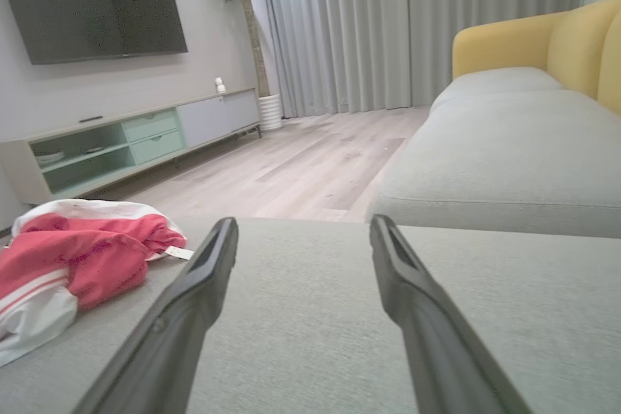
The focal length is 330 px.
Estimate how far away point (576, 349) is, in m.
0.217
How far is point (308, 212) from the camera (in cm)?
146.4
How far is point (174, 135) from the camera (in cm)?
242.0
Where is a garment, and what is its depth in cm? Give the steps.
Pixel: (60, 261)
Endpoints: (17, 218), (76, 315)
Size in pixels = sqrt((76 - 17)^2 + (315 - 218)^2) = 114 px
Physical size ≈ 13.1 cm
Depth = focal length * physical size / size in pixels = 330 * 13.1 / 114 = 37.9 cm
